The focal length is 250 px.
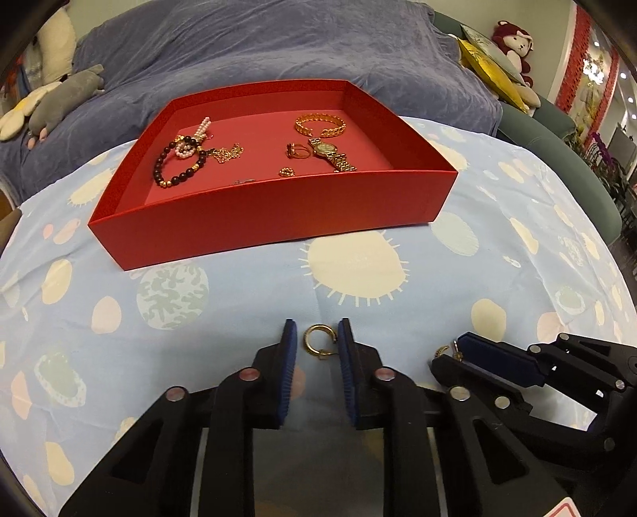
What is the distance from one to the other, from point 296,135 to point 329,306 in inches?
8.08

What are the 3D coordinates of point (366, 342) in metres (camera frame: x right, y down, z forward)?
(0.025, 0.040, 0.127)

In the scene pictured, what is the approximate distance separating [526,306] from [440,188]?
0.399 ft

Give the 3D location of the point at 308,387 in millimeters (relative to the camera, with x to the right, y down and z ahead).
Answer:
(-6, 59, 111)

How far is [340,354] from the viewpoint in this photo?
0.352ft

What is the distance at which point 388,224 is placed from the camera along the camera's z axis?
0.561ft

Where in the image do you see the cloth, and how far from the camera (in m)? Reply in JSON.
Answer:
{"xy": [119, 325], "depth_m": 0.114}

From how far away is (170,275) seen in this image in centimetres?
13.8

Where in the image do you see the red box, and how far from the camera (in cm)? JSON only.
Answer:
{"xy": [275, 210], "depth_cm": 13.5}

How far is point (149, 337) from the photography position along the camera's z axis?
0.375 feet

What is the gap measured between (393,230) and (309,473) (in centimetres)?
16.4

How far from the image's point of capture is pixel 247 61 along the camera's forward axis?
0.554 m

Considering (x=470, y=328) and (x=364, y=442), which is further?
(x=470, y=328)

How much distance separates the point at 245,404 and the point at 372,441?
0.071 metres

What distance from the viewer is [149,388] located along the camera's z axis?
0.098 m

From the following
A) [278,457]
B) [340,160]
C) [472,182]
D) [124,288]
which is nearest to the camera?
[278,457]

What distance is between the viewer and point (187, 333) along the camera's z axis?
0.119m

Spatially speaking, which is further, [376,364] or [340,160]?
[340,160]

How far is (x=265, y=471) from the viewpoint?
8.4 cm
